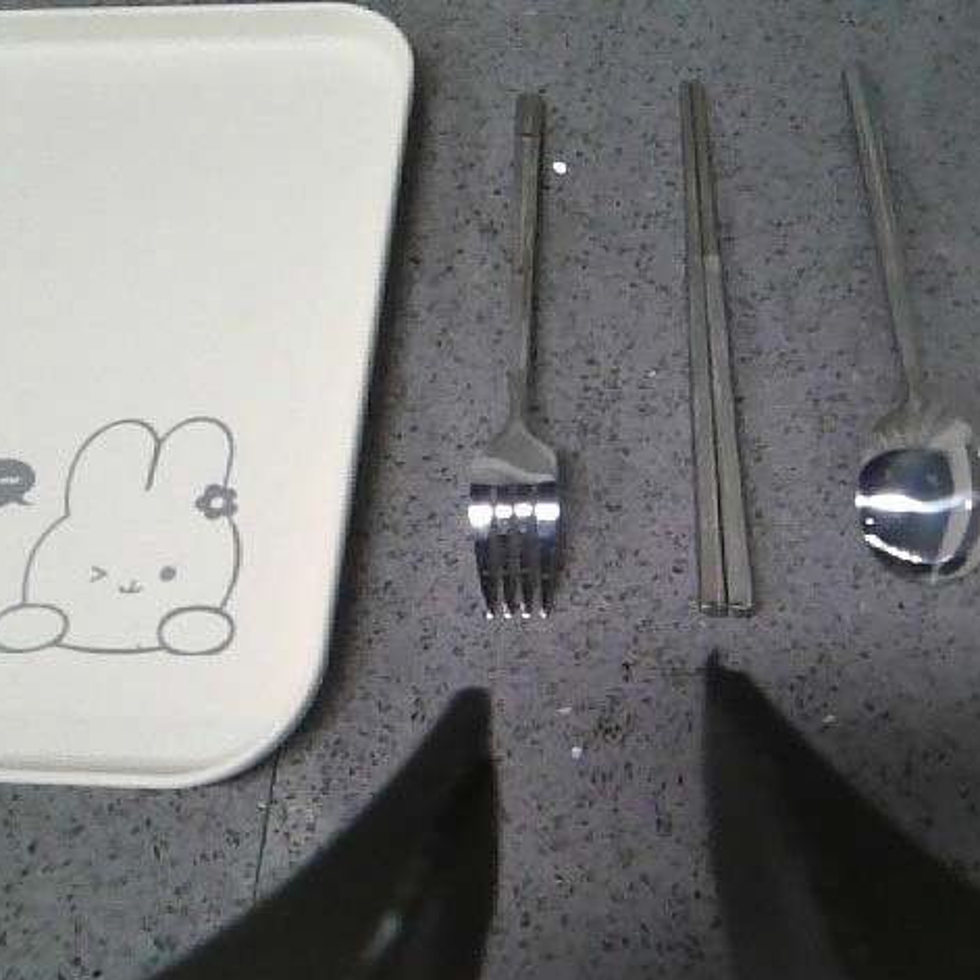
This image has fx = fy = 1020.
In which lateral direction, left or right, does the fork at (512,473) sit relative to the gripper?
Left.
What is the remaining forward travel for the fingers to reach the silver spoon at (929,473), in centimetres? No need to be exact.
16cm.
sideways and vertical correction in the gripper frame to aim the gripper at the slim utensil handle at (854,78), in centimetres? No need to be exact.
Right 9cm, up 7cm.
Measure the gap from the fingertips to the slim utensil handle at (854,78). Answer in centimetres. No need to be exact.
29cm.
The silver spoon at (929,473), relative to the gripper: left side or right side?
Right.
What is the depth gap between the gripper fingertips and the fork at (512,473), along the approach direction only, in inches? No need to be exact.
6in.
